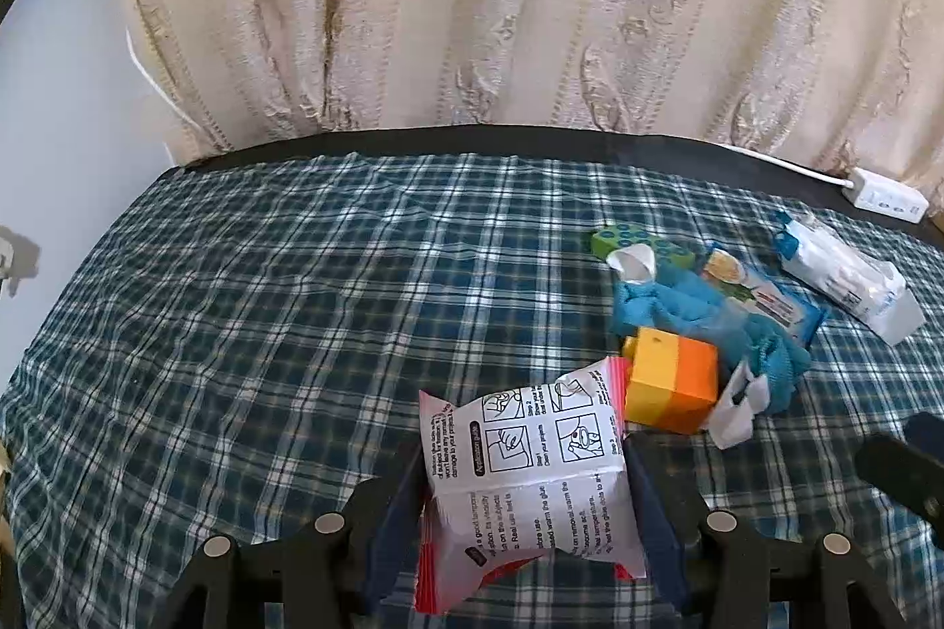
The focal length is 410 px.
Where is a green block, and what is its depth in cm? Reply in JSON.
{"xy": [612, 237], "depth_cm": 25.1}
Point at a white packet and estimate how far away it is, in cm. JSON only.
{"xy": [524, 469], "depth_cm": 9.9}
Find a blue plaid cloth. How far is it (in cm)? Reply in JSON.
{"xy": [242, 348], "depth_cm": 19.7}
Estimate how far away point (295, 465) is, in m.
0.159
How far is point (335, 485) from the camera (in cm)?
15.5
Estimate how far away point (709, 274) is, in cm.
22.6
